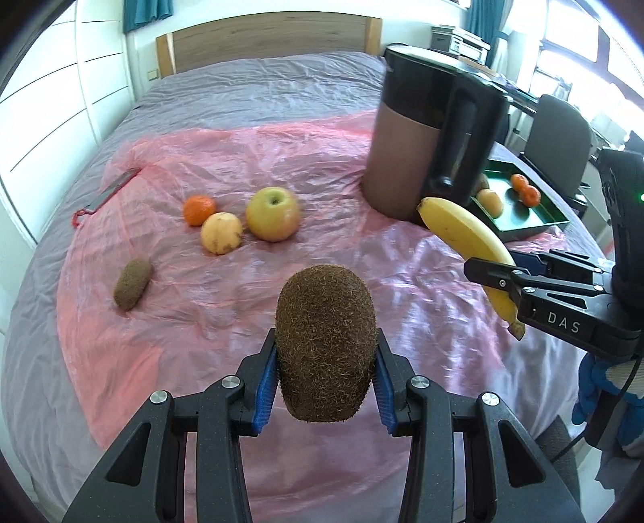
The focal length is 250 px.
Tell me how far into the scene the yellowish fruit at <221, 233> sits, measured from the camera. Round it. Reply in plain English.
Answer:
The yellowish fruit at <221, 233> has a depth from the camera of 0.27 m.
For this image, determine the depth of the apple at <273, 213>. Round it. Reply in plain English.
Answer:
The range from the camera to the apple at <273, 213> is 0.27 m.
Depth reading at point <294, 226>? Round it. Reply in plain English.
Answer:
The range from the camera to point <294, 226> is 0.29 m.
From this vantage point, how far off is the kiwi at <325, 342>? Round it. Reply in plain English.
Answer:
The kiwi at <325, 342> lies at roughly 0.09 m from the camera.
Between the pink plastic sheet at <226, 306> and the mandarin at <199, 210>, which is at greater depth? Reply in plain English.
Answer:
Given the pink plastic sheet at <226, 306> and the mandarin at <199, 210>, the farther one from the lens is the mandarin.
